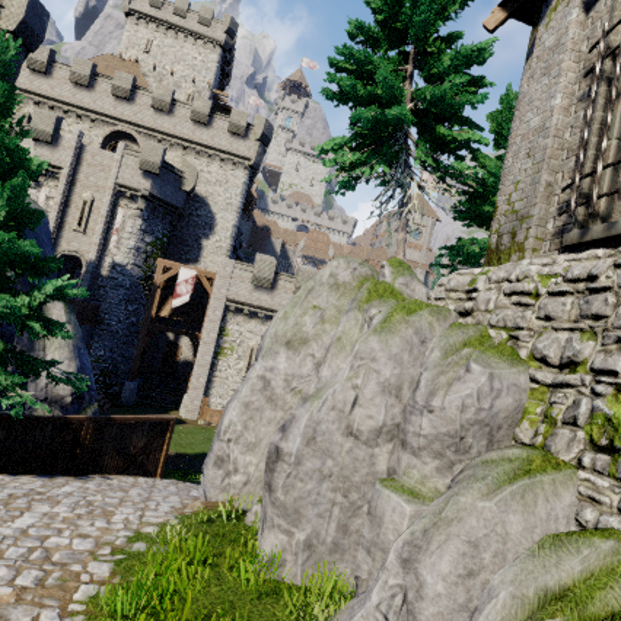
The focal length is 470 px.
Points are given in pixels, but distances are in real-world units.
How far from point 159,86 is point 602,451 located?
128ft

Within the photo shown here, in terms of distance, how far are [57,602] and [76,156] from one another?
32.2m

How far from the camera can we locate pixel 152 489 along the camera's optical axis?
11.6m

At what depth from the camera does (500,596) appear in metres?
3.69

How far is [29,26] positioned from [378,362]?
67.5 feet

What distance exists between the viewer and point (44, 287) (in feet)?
35.4

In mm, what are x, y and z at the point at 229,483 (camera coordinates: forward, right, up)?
(9253, -1631, -3460)

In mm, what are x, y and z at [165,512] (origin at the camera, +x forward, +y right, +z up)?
(8194, -2592, -3596)

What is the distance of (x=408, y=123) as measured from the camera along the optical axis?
13239mm

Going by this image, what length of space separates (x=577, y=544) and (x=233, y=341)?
1119 inches

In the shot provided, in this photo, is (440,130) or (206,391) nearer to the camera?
(440,130)

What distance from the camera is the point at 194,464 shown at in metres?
20.9

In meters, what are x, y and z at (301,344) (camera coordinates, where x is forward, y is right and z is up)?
(10.68, -0.23, -0.79)

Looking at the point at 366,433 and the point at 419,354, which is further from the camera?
the point at 419,354

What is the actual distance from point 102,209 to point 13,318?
75.3 ft

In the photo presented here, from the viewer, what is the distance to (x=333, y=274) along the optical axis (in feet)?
40.9

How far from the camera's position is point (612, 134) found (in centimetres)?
678

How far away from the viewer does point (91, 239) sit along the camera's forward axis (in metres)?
31.3

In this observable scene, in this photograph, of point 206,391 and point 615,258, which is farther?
point 206,391

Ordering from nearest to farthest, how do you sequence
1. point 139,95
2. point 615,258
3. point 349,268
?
point 615,258, point 349,268, point 139,95

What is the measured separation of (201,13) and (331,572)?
185ft

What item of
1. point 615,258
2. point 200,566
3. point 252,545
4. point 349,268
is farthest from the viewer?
point 349,268

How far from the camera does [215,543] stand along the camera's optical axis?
6480 millimetres
